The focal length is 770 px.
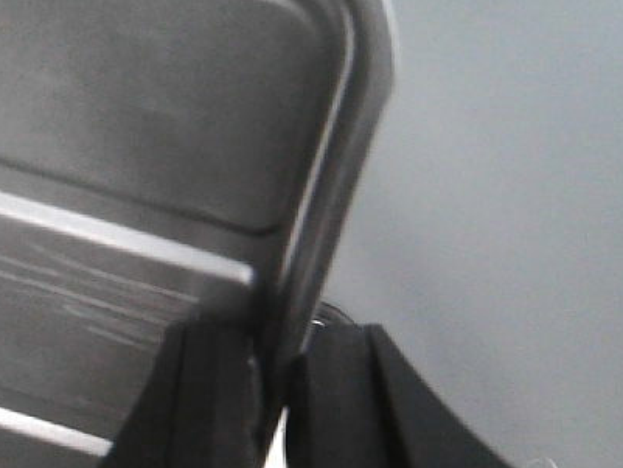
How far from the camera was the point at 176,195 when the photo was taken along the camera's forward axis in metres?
0.12

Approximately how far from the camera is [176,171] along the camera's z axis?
11.4cm

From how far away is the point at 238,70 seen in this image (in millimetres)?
105

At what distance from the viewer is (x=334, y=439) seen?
0.298 ft

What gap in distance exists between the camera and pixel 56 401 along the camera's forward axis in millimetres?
136

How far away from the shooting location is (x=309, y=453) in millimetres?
91

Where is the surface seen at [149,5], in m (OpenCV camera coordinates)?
(-0.022, -0.032, 0.103)

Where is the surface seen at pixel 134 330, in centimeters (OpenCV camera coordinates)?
(-2.9, 1.6, 12.8)

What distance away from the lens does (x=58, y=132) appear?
11.3 cm

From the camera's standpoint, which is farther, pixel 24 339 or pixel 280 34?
pixel 24 339

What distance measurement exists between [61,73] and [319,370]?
5.6 cm

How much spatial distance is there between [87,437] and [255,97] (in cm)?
6.9

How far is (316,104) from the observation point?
0.349 ft

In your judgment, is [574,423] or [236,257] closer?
[236,257]

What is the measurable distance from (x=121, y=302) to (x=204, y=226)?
2.2 centimetres

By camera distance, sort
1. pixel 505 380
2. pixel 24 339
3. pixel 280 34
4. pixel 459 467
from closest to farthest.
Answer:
pixel 459 467
pixel 280 34
pixel 24 339
pixel 505 380

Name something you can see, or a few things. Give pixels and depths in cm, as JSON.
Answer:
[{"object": "tray", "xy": [33, 56], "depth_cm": 10.9}]
